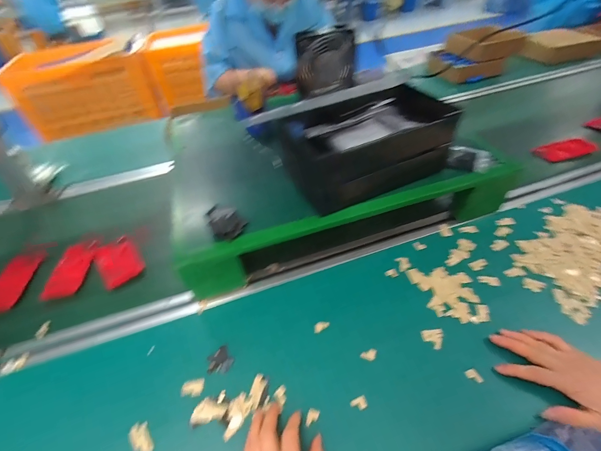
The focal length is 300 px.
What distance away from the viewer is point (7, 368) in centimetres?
43.8

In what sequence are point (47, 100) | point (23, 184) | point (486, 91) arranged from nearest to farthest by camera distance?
point (23, 184) → point (486, 91) → point (47, 100)

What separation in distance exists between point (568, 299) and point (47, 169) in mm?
1132

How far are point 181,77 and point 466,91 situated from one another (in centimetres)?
137.9

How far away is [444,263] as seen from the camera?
0.522 meters

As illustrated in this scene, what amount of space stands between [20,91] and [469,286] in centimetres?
195.0

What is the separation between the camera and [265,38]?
38.75 inches

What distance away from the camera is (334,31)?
0.667 meters

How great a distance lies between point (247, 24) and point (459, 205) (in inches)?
33.42

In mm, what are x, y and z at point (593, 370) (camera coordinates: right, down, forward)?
(352, 174, 360)

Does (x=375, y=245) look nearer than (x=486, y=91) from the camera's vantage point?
Yes

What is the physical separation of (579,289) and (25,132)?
2075 mm

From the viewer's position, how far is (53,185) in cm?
78.8

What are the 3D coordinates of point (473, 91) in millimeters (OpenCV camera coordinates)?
(656, -507, 1136)

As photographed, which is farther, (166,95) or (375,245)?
(166,95)

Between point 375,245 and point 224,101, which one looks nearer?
point 375,245

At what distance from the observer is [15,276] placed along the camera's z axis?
1.801 feet

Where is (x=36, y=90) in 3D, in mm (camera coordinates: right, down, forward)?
(-1252, -641, 1422)

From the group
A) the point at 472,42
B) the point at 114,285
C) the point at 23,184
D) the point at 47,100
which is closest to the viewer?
the point at 114,285

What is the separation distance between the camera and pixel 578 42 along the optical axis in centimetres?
105.2

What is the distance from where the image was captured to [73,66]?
57.38 inches

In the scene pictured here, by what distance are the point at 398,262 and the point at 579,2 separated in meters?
1.775

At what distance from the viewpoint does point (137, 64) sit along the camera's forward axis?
4.982 feet
